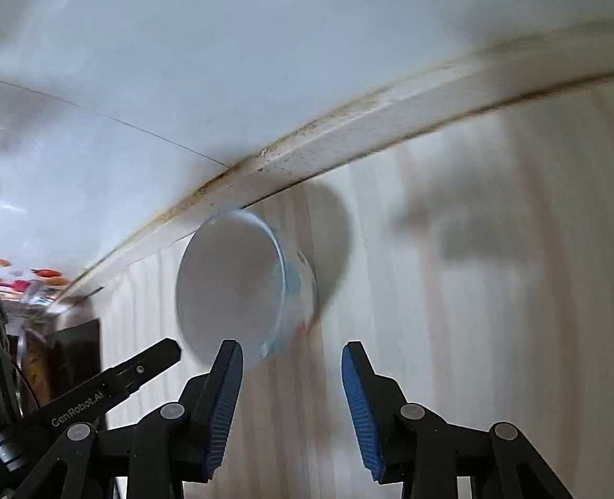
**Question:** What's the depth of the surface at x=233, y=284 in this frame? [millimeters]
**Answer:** 269

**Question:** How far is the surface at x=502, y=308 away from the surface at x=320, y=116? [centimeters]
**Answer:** 18

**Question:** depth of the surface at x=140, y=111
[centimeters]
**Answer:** 18

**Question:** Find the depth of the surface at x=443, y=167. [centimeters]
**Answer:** 21

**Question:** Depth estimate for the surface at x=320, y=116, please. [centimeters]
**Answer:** 22

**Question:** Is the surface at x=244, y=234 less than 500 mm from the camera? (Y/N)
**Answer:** Y

